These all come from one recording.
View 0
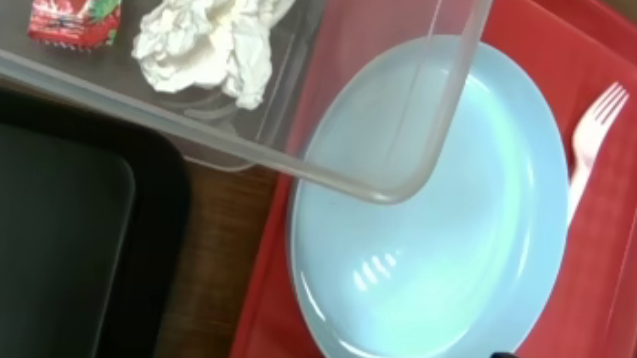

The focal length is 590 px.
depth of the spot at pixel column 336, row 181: 16.9 cm
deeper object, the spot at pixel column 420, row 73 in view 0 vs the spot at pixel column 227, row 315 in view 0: the spot at pixel column 227, row 315 in view 0
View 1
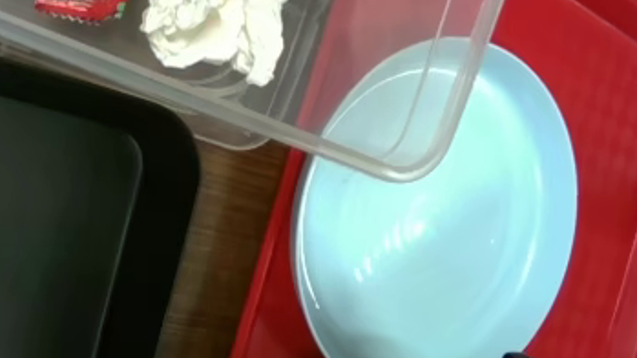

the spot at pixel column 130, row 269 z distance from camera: 23.8 cm
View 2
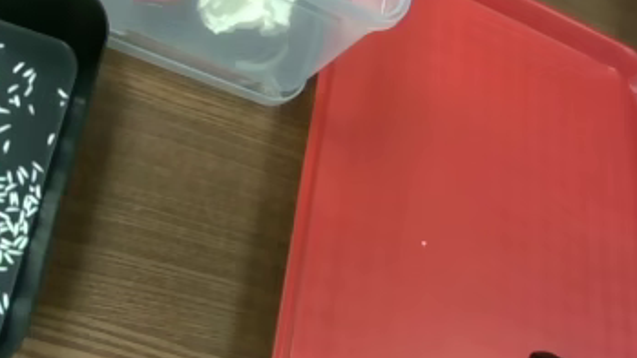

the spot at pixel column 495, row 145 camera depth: 42.0 cm
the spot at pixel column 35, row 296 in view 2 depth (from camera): 22.6 cm
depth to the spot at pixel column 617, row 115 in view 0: 41.4 cm
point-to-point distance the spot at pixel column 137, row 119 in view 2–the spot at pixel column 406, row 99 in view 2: 17.7 cm
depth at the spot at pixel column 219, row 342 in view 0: 26.9 cm
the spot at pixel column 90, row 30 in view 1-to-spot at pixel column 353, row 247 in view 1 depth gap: 8.4 cm
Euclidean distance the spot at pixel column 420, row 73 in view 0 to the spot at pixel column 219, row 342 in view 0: 15.3 cm
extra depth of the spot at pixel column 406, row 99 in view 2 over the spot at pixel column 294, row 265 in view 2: 7.4 cm
